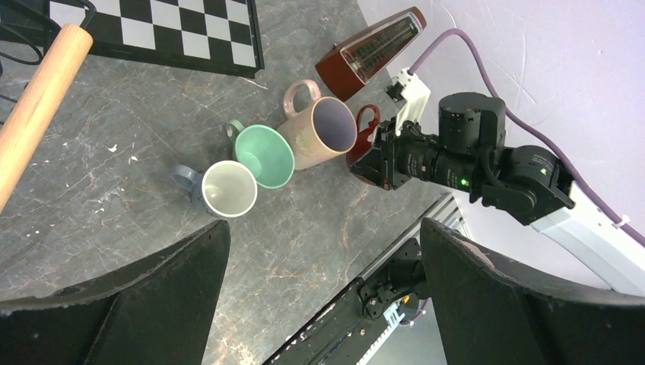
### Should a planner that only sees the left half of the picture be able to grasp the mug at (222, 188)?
Yes.

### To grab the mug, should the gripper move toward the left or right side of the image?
Left.

